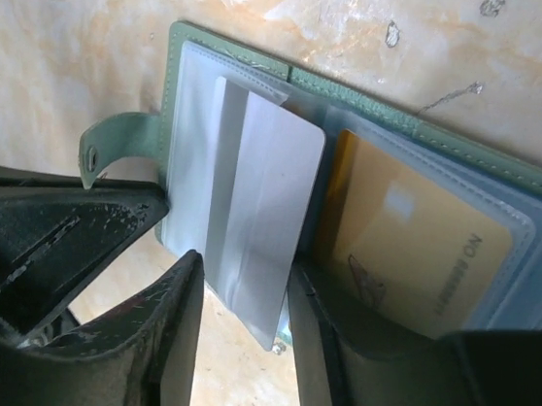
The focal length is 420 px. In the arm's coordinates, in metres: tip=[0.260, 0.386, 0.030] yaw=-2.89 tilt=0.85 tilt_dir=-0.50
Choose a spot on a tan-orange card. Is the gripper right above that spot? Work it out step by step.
Tan-orange card: at (411, 249)
Where the gripper would land: (251, 254)
Gap right in the picture ≈ 0.054 m
Gap up in the picture ≈ 0.017 m
Picture right, in the arm's axes = (cos(yaw), sin(yaw)) = (cos(-2.89), sin(-2.89)) = (-0.969, -0.249)
Picture up, in the arm's axes = (-sin(yaw), cos(yaw)) = (0.249, -0.969)
Move = gap right × picture right + gap up × picture up = 0.054 × (-0.969, -0.249) + 0.017 × (0.249, -0.969) = (-0.048, -0.030) m
Goal = tip + move = (0.260, 0.386) + (-0.048, -0.030) = (0.212, 0.356) m
Distance to move = √((-0.048)² + (-0.030)²) = 0.057 m
Lined up (within 0.02 m)? 0.057 ≥ 0.02, so no
